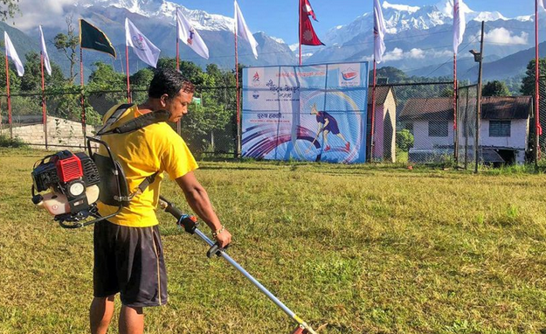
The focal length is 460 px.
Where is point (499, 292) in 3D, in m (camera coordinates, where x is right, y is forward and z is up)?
(1.94, 3.85, -1.08)

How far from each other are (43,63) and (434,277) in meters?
23.9

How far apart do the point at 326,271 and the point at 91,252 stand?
8.84ft

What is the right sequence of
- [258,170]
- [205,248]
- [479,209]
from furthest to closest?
[258,170]
[479,209]
[205,248]

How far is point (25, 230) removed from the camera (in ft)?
20.4

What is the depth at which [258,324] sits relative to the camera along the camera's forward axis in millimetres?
3456

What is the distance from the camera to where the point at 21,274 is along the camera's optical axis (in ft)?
15.3

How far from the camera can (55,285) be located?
4.35 meters

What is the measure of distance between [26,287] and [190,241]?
1.85m

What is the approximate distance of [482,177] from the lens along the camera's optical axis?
11.1 meters

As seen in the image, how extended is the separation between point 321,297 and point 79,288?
7.31 feet

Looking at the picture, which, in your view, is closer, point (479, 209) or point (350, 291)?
point (350, 291)

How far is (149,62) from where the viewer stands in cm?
1980

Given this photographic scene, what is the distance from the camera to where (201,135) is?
73.3ft

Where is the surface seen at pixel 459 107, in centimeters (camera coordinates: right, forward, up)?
(580, 1414, 184)

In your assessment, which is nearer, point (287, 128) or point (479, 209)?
point (479, 209)

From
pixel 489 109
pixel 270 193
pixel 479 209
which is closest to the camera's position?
pixel 479 209

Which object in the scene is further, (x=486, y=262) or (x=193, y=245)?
(x=193, y=245)

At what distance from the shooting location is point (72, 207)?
242cm

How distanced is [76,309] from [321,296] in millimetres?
2045

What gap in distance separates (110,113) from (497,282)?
11.6 ft

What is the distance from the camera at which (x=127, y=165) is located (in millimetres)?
2606

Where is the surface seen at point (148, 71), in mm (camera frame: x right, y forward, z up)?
(-18853, 70445, 14448)
